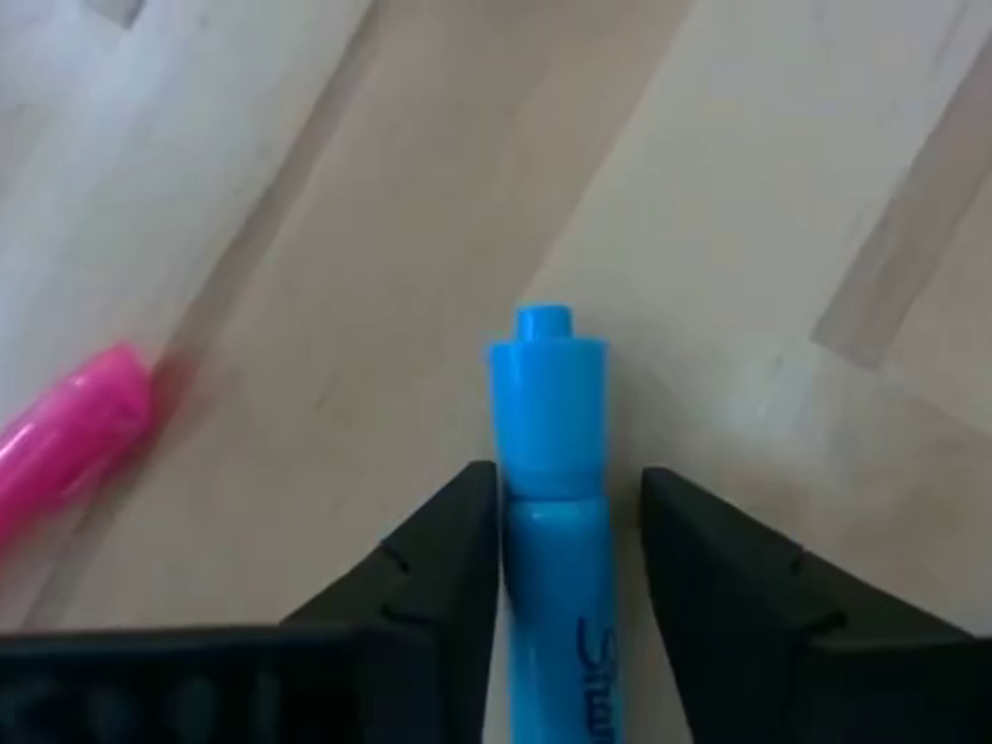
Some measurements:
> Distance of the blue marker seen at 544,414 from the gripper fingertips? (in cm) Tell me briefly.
The distance separating the blue marker seen at 544,414 from the fingertips is 2.5 cm.
